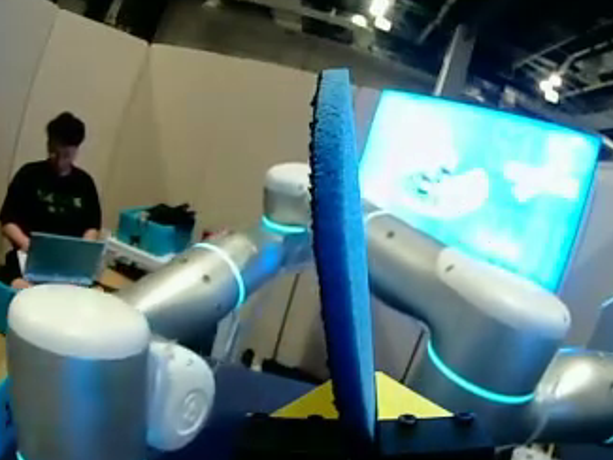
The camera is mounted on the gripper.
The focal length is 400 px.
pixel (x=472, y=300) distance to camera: 32.4cm
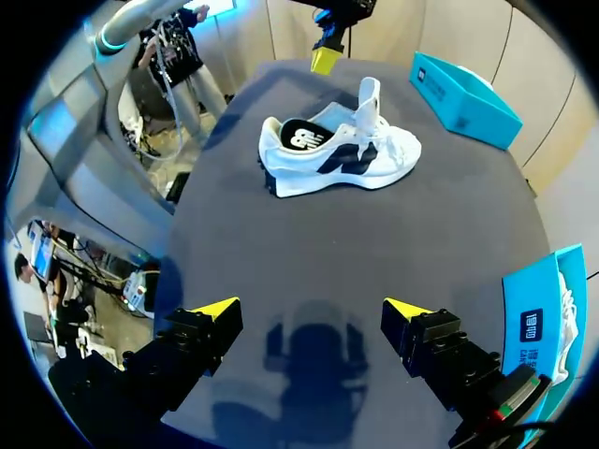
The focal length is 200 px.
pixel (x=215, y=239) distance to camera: 29.9cm
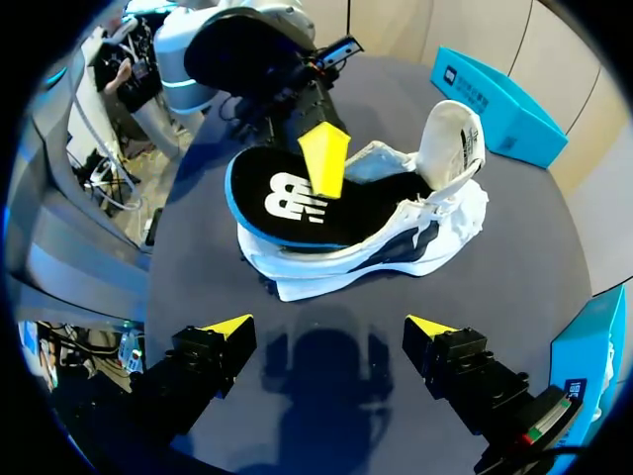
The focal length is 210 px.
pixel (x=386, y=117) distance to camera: 34.6cm
